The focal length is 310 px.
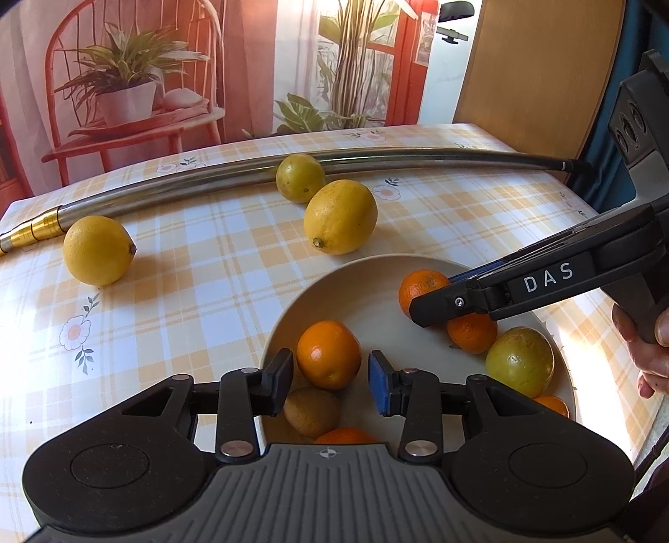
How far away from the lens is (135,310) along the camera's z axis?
198mm

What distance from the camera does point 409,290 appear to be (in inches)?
7.73

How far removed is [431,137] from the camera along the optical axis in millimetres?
475

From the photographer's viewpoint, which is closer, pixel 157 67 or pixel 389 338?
pixel 389 338

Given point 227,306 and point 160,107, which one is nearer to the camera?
point 227,306

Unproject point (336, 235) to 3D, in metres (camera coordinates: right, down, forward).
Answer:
(0.005, -0.033, 0.224)

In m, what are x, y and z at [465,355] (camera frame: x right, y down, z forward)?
(0.092, 0.050, 0.194)

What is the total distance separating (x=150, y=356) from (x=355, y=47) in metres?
0.72

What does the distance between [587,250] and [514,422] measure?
66 mm

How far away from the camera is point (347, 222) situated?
22.2 cm

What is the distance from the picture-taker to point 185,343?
0.613 feet

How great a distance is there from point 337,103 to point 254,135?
215 mm

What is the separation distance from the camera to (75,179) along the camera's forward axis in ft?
1.80

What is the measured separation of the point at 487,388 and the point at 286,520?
0.238ft

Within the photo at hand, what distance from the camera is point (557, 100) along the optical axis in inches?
17.79

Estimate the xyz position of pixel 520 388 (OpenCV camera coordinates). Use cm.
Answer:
(11.1, 6.2, 15.1)

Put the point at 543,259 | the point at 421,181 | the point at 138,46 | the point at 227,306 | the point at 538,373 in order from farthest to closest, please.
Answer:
1. the point at 138,46
2. the point at 421,181
3. the point at 227,306
4. the point at 538,373
5. the point at 543,259

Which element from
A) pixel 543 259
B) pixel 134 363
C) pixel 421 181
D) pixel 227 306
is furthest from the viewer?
pixel 421 181

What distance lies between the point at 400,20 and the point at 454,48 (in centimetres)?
35.0

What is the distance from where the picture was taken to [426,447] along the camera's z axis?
0.06m

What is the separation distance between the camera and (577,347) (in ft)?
0.68

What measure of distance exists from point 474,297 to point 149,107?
0.71 meters

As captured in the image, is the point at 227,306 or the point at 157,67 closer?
the point at 227,306
